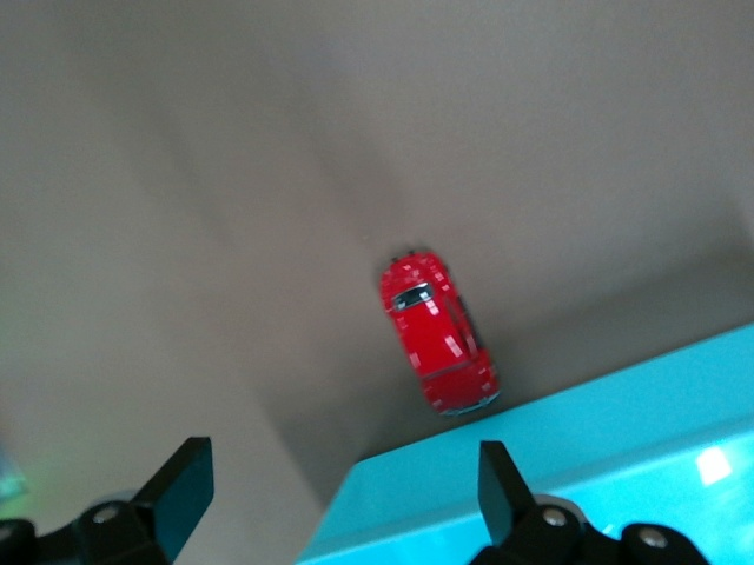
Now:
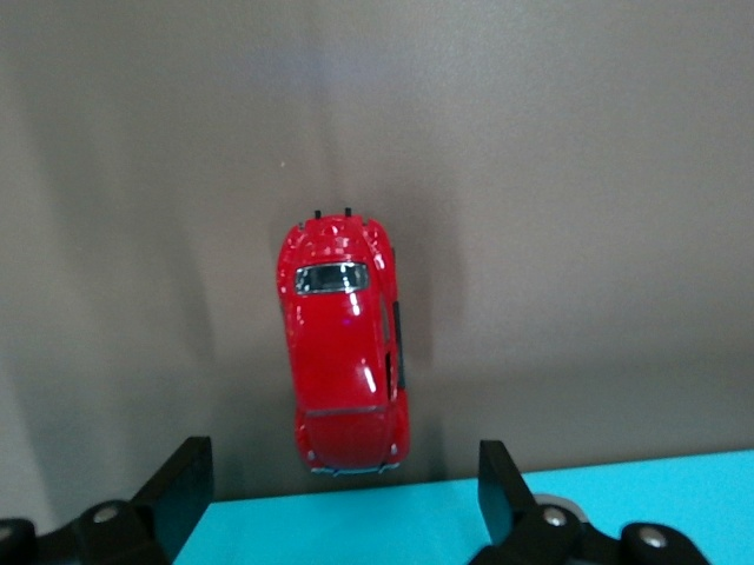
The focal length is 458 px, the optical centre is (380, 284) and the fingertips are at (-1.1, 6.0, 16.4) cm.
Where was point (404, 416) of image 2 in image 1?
[488, 363]
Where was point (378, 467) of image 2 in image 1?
[481, 402]
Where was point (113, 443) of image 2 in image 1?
[324, 428]
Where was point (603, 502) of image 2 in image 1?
[642, 389]
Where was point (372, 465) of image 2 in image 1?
[476, 402]
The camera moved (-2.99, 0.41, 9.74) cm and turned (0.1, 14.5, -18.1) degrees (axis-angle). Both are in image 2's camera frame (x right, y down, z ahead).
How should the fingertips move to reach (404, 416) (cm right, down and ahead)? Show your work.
In image 1: (488, 363)
Lens distortion: small
With the camera's turn undone = (488, 363) rotated by (-0.1, -14.5, 18.1) degrees = (343, 373)
Shift in x = 343 - 404 = -61 px
Pixels from centre = 343 - 380 = -37 px
Depth = (focal length · move right - pixels from centre · move ahead) / shift = (458 · (-2.99) - (-37) · 9.74) / (-61) = (-1369.42 - (-360.38)) / (-61) = -1009.04 / (-61) = 16.5 cm
Right of the camera = (x - centre x) · depth / focal length = (404 - 380) · 16.5 / 458 = 0.9 cm
Down from the camera = (y - centre y) · depth / focal length = (416 - 284) · 16.5 / 458 = 4.8 cm
Offset = (right, down, depth) - fingertips = (0.9, 4.8, 16.5) - (-1.1, 6.0, 16.4) = (2.0, -1.2, 0.1) cm
Would closing now pinch that exact spot? maybe
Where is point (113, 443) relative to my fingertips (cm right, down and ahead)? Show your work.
In image 1: (324, 428)
Lens distortion: small
With the camera's turn undone = (324, 428) rotated by (-0.1, -14.5, 18.1) degrees = (155, 395)
Shift in y = 395 - 443 = -48 px
Pixels from centre = 395 - 284 = 111 px
Depth = (focal length · move down - pixels from centre · move ahead) / shift = (458 · 0.41 - 111 · 9.74) / (-48) = (187.78 - 1081.14) / (-48) = -893.36 / (-48) = 18.6 cm
Right of the camera ≈ -11.0 cm
Down from the camera ≈ 6.6 cm
Offset = (right, down, depth) - fingertips = (-11.0, 6.6, 18.6) - (-1.1, 6.0, 16.4) = (-9.9, 0.6, 2.2) cm
Would closing now pinch that exact spot? no
